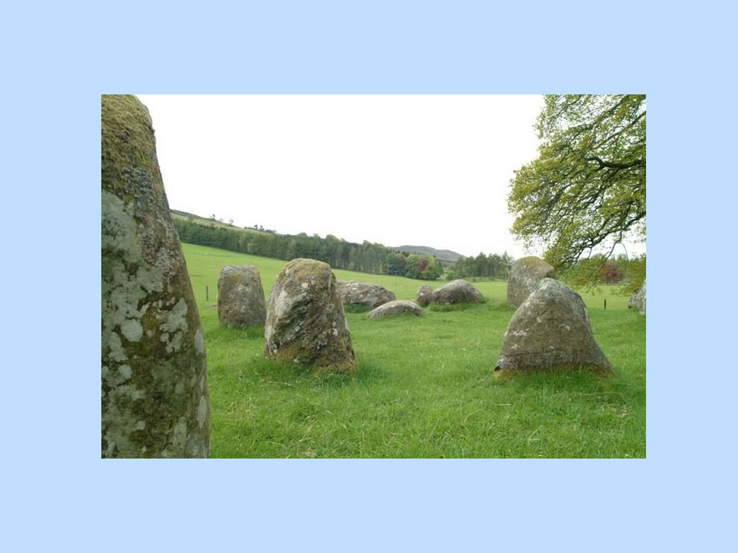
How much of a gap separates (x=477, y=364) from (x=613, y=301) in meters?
13.9

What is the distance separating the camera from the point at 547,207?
10.6 m

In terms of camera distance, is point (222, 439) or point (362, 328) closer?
point (222, 439)

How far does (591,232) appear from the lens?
10.3m

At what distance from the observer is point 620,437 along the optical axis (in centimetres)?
363

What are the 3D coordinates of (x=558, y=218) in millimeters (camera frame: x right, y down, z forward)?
(5419, -1664, 10565)

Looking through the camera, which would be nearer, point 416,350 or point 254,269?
point 416,350

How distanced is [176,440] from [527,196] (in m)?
10.8

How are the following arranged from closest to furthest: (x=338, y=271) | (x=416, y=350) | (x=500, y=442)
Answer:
(x=500, y=442) < (x=416, y=350) < (x=338, y=271)

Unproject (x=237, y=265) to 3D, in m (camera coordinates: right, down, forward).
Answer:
(-4.01, -0.35, 11.39)

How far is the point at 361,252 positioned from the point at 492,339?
9619mm

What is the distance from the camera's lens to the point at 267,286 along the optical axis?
1268 cm

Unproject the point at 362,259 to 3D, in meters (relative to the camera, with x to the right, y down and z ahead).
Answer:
(-0.33, -0.82, 18.38)

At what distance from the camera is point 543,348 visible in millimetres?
5180

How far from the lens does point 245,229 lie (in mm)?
13628

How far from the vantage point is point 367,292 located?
16752 millimetres

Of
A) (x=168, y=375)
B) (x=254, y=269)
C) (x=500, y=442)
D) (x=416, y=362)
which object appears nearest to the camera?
(x=168, y=375)

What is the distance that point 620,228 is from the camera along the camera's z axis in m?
9.99

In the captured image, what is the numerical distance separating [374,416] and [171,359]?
250 cm

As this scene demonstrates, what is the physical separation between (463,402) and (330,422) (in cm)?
167

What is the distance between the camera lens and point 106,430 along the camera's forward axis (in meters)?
2.44

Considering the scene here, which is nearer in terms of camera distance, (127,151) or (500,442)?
(127,151)

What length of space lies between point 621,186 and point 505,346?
23.5 ft
